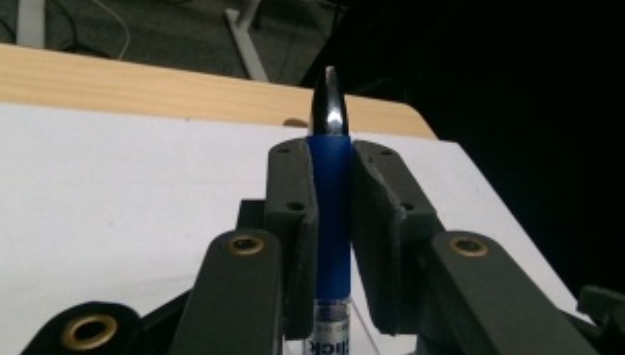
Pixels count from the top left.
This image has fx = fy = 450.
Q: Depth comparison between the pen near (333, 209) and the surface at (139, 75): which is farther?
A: The surface at (139, 75)
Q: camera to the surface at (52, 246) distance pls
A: 27.1 cm
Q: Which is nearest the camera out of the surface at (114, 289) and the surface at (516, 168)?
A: The surface at (114, 289)
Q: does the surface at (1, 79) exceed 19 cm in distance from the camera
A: Yes
